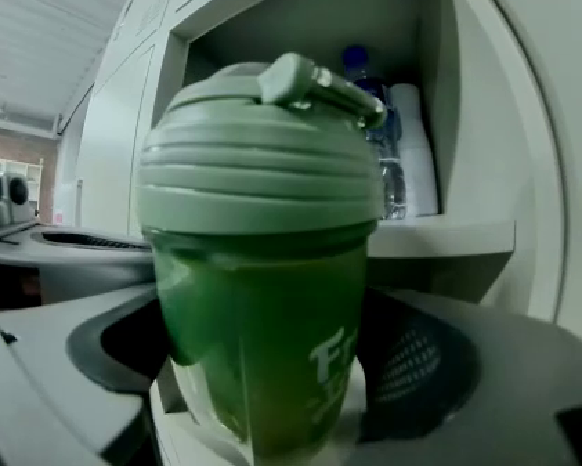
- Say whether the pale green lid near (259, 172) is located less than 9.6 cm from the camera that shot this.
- yes
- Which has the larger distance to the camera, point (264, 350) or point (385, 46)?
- My answer is point (385, 46).
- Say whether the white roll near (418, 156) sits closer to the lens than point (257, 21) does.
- no
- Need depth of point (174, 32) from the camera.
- 13.3 cm from the camera.
